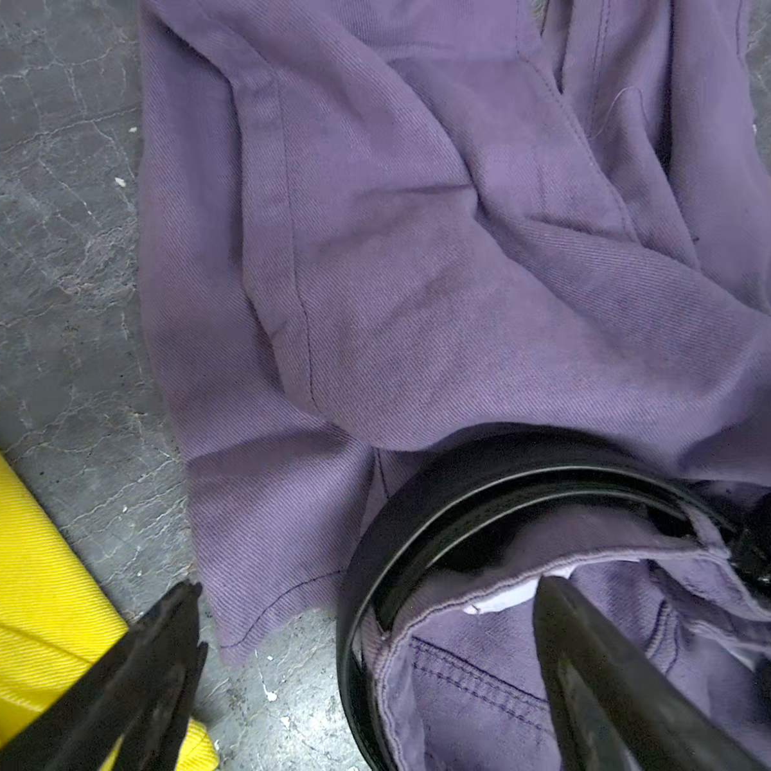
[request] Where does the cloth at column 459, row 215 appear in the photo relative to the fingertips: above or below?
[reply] In the photo, the cloth at column 459, row 215 is above the fingertips.
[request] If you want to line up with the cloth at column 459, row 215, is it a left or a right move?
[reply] I'm going with right.
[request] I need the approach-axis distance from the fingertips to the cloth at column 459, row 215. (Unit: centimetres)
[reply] 12.5 centimetres from the fingertips.
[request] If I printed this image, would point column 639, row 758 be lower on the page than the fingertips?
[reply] Yes.
